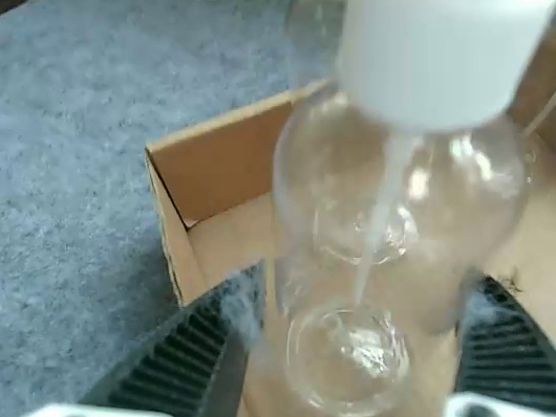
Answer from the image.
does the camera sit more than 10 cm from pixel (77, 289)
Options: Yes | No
Yes
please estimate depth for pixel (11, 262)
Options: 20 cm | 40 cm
20 cm
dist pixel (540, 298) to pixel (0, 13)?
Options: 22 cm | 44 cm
44 cm
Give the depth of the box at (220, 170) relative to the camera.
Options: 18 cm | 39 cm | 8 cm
18 cm
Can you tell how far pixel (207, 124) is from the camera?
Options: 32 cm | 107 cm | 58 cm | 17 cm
17 cm
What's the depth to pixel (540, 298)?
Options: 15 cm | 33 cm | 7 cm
15 cm
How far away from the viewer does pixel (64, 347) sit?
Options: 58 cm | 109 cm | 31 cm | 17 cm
17 cm
